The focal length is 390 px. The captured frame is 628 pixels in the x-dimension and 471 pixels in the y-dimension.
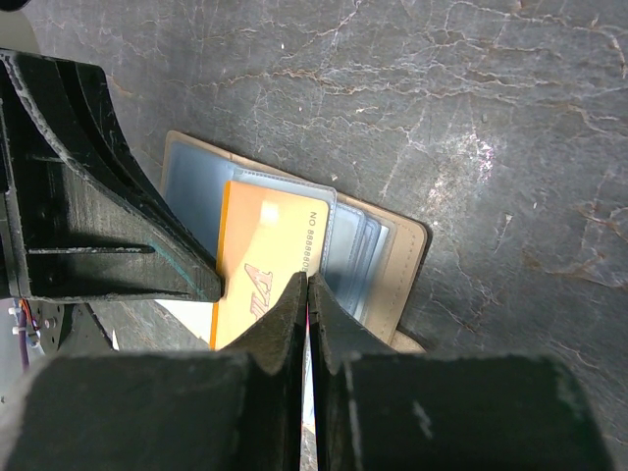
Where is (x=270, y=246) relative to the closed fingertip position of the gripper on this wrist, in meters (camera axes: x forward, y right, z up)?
(0.014, -0.016, 0.013)

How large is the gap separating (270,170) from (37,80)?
9.4cm

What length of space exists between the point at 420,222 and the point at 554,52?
0.061m

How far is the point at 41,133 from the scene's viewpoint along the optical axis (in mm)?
143

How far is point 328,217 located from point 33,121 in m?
0.115

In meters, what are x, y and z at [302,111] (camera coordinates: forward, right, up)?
(0.161, -0.004, 0.053)

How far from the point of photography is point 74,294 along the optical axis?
0.553 ft

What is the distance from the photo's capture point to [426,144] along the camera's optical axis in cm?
13.0

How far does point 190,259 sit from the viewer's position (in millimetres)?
171

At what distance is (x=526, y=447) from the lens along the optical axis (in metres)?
0.029

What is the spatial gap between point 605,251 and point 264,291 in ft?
0.397

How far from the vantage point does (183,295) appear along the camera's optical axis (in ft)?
0.579

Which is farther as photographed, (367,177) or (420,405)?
(367,177)

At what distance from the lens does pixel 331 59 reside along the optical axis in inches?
5.90

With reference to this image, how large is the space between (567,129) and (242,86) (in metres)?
0.136

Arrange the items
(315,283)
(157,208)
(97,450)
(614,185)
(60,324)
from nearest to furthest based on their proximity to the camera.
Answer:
1. (97,450)
2. (614,185)
3. (315,283)
4. (157,208)
5. (60,324)

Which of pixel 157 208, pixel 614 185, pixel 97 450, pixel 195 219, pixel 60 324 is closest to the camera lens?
pixel 97 450

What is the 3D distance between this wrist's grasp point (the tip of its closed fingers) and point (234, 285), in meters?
0.044

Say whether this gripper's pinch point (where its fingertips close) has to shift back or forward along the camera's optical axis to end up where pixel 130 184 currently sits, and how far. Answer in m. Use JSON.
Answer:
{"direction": "forward", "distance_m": 0.019}

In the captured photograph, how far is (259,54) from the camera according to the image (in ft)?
0.568

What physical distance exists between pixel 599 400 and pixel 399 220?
0.254ft

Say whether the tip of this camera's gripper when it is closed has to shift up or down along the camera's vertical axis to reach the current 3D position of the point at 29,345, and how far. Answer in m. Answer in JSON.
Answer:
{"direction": "down", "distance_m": 0.104}

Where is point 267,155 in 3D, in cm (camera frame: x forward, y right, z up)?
(17.6, -2.1, 3.7)

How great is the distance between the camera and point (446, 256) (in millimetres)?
129

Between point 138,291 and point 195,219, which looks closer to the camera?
point 138,291

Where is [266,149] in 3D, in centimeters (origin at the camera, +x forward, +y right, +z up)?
(17.6, -2.1, 4.0)

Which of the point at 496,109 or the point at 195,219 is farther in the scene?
the point at 195,219
